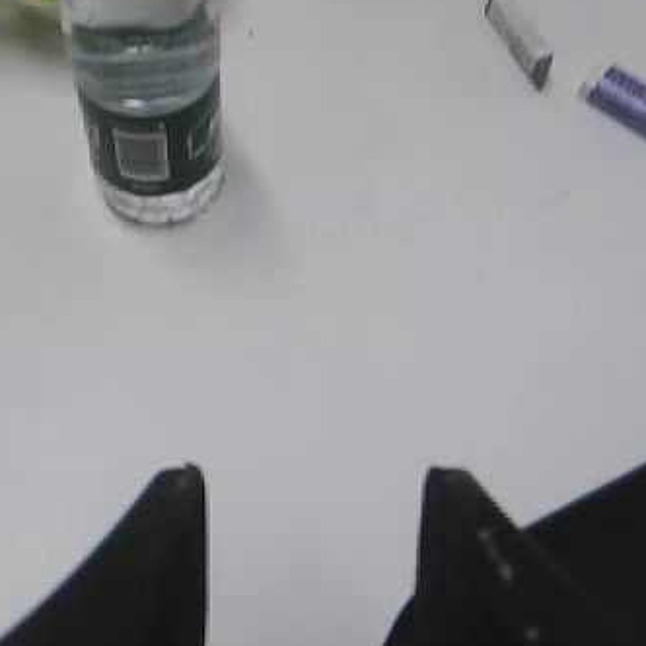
Which way is the bottle near x=141, y=18, left or right of the gripper jaws?
left
Quick one: lateral offset from the jaws to the blue-and-white eraser near x=611, y=90? I need it in centimetres. Digits only. Positive means right.
15.3
Along the gripper's forward direction, how far do the fingertips have left to the blue-and-white eraser near x=611, y=90? I need it in centimetres. Digits only.
37.9
In the approach direction, what's the distance between the fingertips and the bottle near x=141, y=18? I need it in centimetres. Digits only.
24.0
Teleop check: in the wrist view, should I jog up or down to line up with the bottle near x=141, y=18, and how far? I need it in centimetres. Digits only. Positive means up.
4.0
